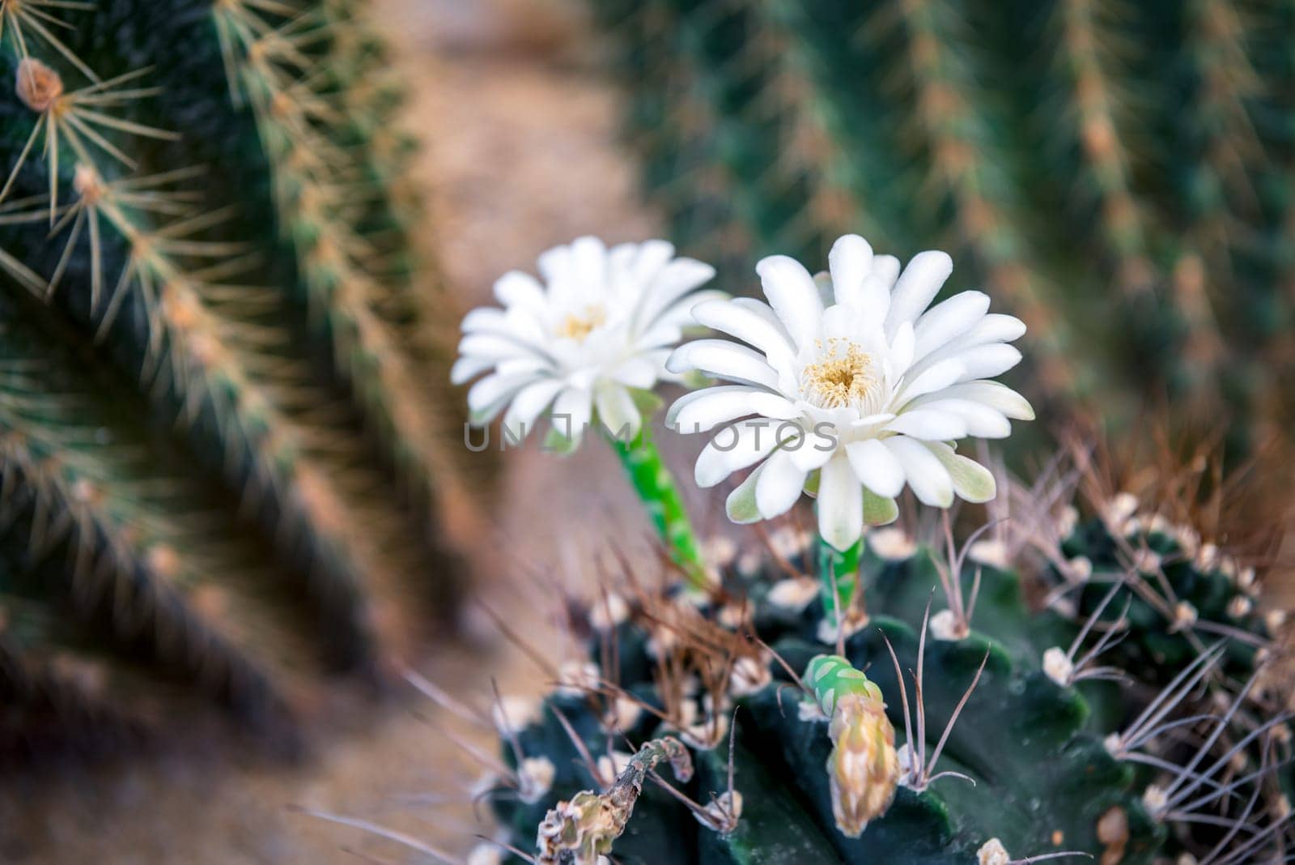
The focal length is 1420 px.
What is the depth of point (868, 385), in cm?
20.0
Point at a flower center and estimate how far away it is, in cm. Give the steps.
Pixel: (838, 376)
Endpoints: (803, 394), (871, 356)
Span in the image = √((871 − 803)² + (394 − 356)²) = 78 px
Actual span ≈ 1.1 cm
Depth = focal length × actual span / span in the image = 1420 × 1.1 / 78 = 20.0 cm
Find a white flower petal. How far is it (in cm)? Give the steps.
Pixel: (727, 406)
Endpoints: (666, 415), (790, 400)
Span in the image = √((790 − 666)² + (415 − 400)²) = 125 px
Actual span ≈ 1.7 cm
Depth = focal length × actual span / span in the image = 1420 × 1.7 / 125 = 19.3 cm
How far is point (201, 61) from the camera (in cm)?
30.3
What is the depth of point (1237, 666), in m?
0.27
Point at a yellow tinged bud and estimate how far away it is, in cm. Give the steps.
Pixel: (861, 763)
Endpoints: (858, 837), (861, 694)
Span in the image = √((861 − 858)² + (837 − 694)²) = 143 px
Actual span ≈ 1.8 cm
Depth = focal length × actual span / span in the image = 1420 × 1.8 / 143 = 17.9 cm
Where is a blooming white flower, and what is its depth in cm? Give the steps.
Pixel: (848, 387)
Endpoints: (667, 419), (1020, 359)
Span in the image = √((1020 − 667)² + (419 − 359)²) = 358 px
Actual span ≈ 5.0 cm
Depth = focal length × actual span / span in the image = 1420 × 5.0 / 358 = 19.8 cm
